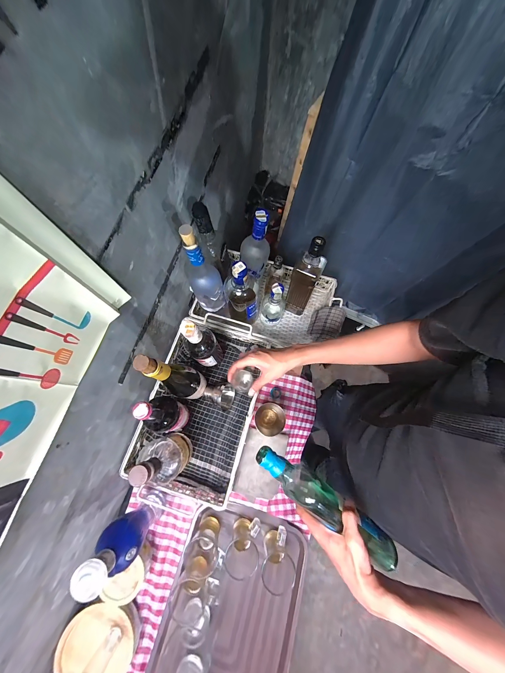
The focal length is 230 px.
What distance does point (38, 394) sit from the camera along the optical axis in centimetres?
28.1

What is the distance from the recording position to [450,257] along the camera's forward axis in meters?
0.550

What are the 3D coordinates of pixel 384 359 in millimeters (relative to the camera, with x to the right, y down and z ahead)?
(263, 46, 457)

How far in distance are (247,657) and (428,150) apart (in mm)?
1150

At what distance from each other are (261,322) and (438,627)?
62.8cm

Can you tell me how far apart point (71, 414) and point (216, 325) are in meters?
0.369

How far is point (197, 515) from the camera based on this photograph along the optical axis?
0.588 meters

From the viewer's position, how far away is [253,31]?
620 millimetres

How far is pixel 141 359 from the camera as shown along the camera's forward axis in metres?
0.316

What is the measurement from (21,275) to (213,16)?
0.591m

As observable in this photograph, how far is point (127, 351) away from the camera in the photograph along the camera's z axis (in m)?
0.437

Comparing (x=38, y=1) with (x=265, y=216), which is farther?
(x=265, y=216)

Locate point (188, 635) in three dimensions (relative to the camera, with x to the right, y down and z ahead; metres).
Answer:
(-0.144, 0.668, 0.514)

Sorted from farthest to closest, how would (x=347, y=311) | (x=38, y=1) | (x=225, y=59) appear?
(x=347, y=311) > (x=225, y=59) > (x=38, y=1)

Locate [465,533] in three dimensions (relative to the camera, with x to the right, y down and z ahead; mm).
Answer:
(213, 197, 230)

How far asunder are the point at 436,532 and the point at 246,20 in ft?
3.561

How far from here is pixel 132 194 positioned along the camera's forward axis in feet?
1.128

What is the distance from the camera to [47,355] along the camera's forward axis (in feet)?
0.911

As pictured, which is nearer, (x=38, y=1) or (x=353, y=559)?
(x=38, y=1)

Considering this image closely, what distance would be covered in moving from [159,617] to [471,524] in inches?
28.89

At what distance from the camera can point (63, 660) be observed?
471 millimetres

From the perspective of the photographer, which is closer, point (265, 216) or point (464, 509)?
point (464, 509)

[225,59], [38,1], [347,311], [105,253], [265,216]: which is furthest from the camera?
[347,311]
